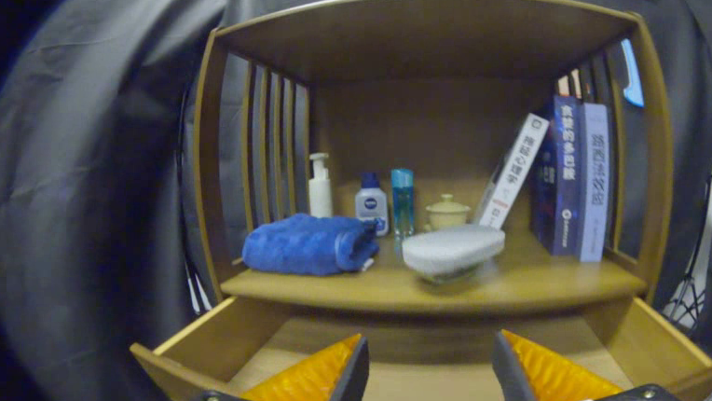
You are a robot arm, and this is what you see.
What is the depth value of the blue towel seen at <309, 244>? 384 mm
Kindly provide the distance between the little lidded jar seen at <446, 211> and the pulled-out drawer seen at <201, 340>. 440 mm
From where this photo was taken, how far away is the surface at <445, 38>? 396 mm
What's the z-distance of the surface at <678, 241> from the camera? 544 mm
